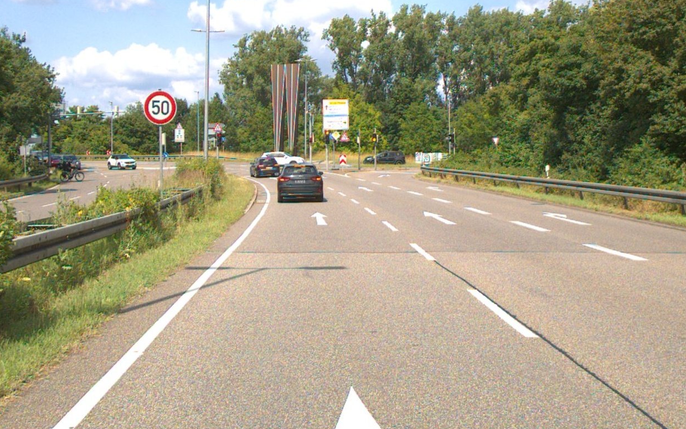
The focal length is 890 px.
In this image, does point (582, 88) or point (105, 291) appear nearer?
point (105, 291)

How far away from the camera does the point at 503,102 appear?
220 feet

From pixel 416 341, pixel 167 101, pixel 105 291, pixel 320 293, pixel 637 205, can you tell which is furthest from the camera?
pixel 637 205

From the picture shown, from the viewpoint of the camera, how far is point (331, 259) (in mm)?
14321

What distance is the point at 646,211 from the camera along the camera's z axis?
25.4m

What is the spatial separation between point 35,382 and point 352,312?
3845 mm

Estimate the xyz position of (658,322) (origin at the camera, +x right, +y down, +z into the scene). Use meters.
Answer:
(3.09, 1.00, 8.89)

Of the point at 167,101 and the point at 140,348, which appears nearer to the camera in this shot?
the point at 140,348

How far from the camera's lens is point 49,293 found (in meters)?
9.36

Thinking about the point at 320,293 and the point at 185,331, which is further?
the point at 320,293

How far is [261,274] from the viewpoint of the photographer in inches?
488

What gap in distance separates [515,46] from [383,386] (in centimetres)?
7198

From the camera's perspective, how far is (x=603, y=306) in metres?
9.87

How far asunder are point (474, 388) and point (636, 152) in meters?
28.2

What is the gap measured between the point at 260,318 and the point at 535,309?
9.57 ft

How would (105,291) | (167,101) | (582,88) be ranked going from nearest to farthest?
(105,291) < (167,101) < (582,88)

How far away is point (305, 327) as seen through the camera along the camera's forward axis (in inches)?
332

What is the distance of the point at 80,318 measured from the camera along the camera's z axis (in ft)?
26.8

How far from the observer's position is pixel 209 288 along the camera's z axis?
10942mm

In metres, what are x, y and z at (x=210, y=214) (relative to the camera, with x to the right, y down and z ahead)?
(-3.44, 0.00, 23.11)

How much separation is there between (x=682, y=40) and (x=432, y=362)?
27.6 metres

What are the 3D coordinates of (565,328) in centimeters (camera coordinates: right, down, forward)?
(208, 102, 850)

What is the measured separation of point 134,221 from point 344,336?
25.1ft
